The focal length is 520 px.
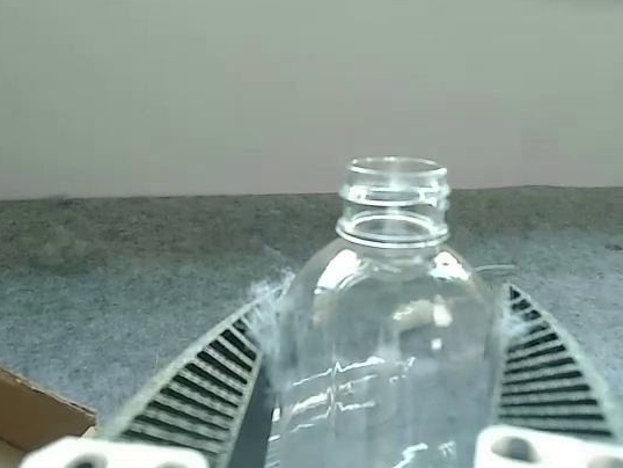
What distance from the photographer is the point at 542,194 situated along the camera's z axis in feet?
1.870

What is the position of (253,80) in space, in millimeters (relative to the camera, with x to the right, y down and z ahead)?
(-49, -128, 432)

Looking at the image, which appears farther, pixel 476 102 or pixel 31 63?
pixel 476 102

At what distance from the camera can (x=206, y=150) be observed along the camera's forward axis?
0.453 meters

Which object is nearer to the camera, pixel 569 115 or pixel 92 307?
pixel 92 307

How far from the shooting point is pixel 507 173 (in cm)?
56.7

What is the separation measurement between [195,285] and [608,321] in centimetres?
29.9

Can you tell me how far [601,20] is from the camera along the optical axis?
1.628ft

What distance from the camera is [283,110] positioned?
454mm

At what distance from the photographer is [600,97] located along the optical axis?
0.547 meters

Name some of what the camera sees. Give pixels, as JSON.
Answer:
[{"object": "bottle", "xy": [394, 324]}]

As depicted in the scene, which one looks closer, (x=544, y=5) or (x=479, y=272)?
(x=479, y=272)

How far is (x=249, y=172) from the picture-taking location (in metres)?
0.476

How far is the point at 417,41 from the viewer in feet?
1.494

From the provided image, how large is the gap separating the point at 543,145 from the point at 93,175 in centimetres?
45.1

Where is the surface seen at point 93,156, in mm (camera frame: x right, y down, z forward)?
(-178, -63, 429)

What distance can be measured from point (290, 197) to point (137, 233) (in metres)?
0.145

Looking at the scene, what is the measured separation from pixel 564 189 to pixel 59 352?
0.529 metres
